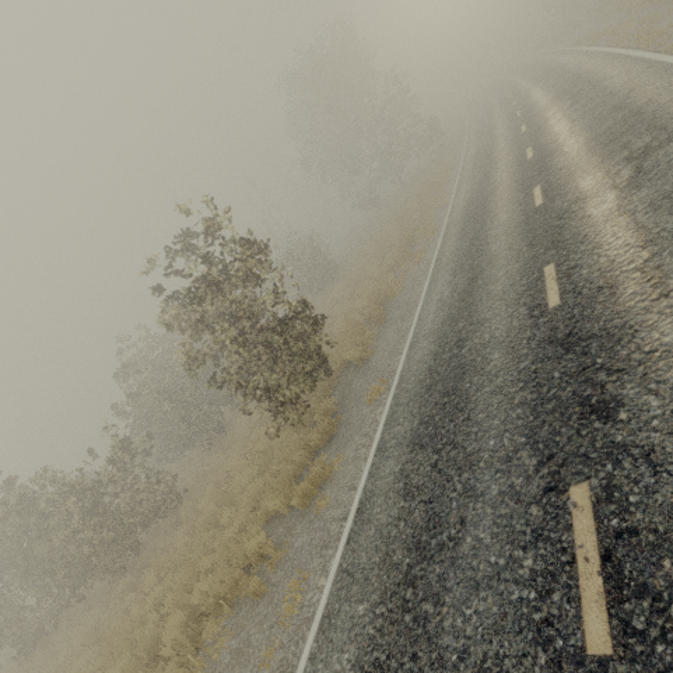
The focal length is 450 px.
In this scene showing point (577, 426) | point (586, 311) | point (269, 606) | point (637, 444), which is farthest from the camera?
point (269, 606)

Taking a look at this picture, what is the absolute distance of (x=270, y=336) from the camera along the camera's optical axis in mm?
9542

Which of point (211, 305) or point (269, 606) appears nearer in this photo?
point (269, 606)

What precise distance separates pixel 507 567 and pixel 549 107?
780 inches

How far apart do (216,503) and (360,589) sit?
30.0 ft

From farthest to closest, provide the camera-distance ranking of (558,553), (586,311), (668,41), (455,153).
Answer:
(455,153) > (668,41) > (586,311) > (558,553)

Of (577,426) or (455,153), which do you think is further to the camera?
(455,153)

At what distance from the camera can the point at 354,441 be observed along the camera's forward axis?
950 cm

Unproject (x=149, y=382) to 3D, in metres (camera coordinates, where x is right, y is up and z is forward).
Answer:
(-9.52, -2.38, 21.82)

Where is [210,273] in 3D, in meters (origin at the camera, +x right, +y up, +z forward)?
(-2.77, 1.34, 9.63)

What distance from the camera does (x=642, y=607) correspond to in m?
3.15

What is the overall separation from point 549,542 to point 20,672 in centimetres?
2214

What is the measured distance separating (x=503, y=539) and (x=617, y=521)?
106 centimetres

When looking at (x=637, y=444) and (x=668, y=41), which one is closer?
(x=637, y=444)

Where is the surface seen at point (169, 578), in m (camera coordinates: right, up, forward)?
(-4.38, -6.35, 11.05)

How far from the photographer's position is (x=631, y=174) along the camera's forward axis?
8.65m

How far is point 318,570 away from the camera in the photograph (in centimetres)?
685

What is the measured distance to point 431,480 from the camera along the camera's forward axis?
19.8 ft

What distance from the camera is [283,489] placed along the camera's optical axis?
990 cm

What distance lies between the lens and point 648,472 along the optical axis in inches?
154

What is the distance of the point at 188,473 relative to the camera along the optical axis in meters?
20.0

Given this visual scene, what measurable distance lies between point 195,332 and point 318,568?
23.4ft

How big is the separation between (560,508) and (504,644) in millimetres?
1302
